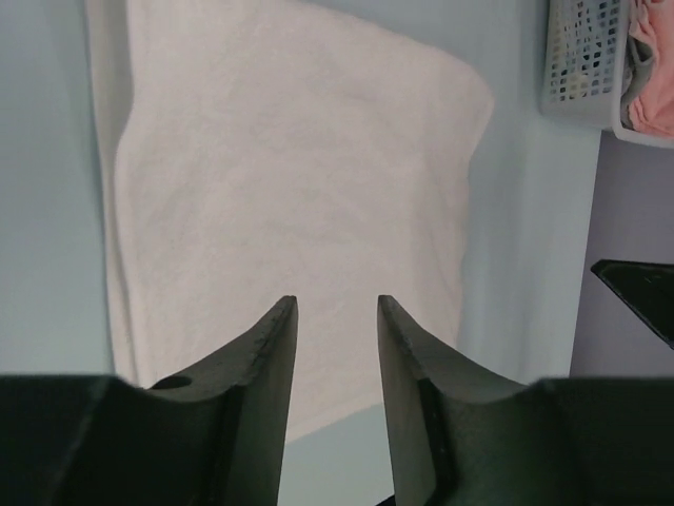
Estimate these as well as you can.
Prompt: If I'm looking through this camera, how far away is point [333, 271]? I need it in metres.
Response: 0.351 m.

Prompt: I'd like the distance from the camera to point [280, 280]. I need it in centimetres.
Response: 31.8 cm.

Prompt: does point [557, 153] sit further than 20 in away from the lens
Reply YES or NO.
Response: YES.

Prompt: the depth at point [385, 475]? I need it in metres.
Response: 0.440 m.

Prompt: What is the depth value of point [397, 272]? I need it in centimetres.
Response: 40.5 cm.

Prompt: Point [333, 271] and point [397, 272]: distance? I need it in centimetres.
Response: 8.2 cm.

